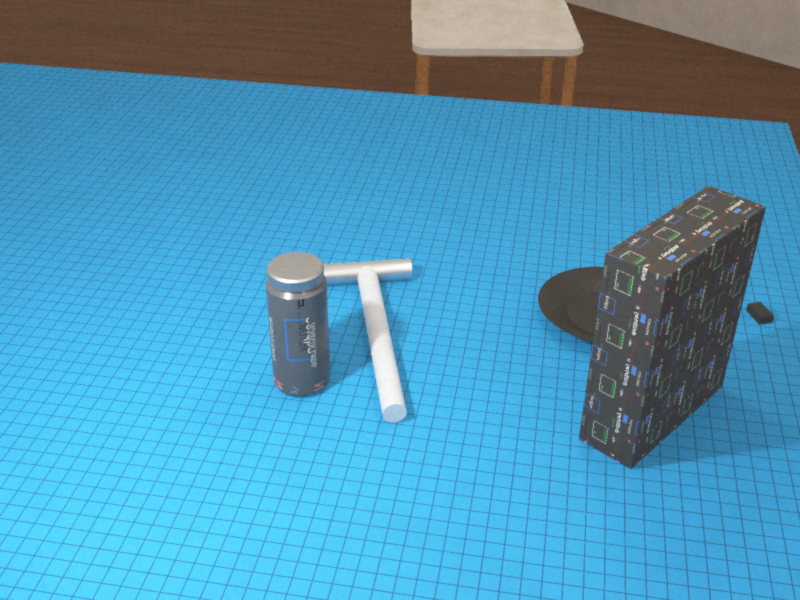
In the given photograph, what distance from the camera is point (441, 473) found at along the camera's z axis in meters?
0.96

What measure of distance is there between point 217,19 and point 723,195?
3.44m

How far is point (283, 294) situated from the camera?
0.98 meters

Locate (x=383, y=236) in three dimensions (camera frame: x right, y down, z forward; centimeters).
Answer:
(-2.2, -8.5, 132.9)

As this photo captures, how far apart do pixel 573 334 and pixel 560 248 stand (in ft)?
0.71

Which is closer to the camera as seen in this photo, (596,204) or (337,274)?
(337,274)

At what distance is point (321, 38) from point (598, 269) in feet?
9.46

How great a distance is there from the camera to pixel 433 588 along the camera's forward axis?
2.775 ft

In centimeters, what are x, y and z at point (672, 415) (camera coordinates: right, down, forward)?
(27.2, 11.5, 99.0)

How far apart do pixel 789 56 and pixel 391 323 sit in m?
3.03

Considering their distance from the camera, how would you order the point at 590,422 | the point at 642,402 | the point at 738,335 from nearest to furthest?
1. the point at 642,402
2. the point at 590,422
3. the point at 738,335

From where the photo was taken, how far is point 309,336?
1006 mm

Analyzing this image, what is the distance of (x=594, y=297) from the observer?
1.21m

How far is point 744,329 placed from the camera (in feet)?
3.80

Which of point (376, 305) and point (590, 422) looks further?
point (376, 305)

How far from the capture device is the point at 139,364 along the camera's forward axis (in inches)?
43.21

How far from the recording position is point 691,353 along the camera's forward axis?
958 millimetres
